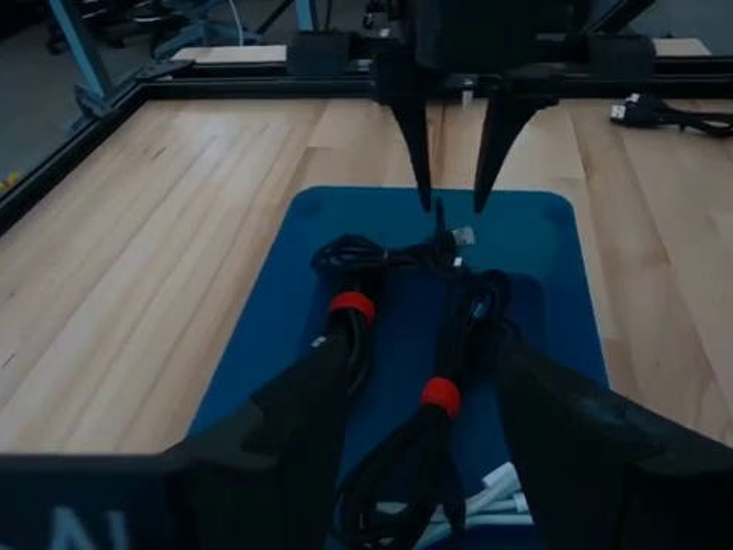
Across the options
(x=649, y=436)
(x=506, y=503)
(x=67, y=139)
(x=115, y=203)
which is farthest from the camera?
(x=67, y=139)

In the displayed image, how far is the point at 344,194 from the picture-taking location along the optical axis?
1.139 feet

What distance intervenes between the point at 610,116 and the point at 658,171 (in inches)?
4.26

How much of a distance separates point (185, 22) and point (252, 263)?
3.596m

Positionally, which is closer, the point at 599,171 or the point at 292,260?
the point at 292,260

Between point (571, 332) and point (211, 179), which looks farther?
point (211, 179)

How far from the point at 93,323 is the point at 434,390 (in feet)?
0.851

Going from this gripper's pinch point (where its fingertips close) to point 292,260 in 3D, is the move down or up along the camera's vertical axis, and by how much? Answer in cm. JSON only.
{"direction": "up", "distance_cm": 3.0}

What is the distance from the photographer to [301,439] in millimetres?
65

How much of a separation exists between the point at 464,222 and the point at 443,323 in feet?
0.252

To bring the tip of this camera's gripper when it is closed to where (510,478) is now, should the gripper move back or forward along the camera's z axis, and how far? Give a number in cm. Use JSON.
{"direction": "forward", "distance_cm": 12.1}

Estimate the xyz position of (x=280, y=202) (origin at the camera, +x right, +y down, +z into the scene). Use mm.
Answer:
(-79, -66, 459)

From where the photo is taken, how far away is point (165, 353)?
1.121ft

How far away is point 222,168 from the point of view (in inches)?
20.15

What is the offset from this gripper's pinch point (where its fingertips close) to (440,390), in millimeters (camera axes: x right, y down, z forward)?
(26, 43, 159)

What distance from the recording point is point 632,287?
34.2cm

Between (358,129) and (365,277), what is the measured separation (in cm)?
26.2

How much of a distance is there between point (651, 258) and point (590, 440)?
1.140 ft

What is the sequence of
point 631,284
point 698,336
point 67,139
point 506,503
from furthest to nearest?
1. point 67,139
2. point 631,284
3. point 698,336
4. point 506,503

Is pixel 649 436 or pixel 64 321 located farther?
pixel 64 321

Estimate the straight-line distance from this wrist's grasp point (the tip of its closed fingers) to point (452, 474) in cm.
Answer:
16.0

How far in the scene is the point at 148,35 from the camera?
3491 mm

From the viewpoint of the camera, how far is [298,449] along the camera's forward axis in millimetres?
64

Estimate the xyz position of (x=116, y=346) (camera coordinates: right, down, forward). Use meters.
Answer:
(-0.175, 0.050, 0.351)

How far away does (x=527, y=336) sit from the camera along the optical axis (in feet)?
1.043

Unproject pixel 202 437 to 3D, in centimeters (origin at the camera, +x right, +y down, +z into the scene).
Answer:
(-2.1, 2.1, 6.4)

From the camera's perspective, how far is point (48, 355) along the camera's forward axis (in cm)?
35.1
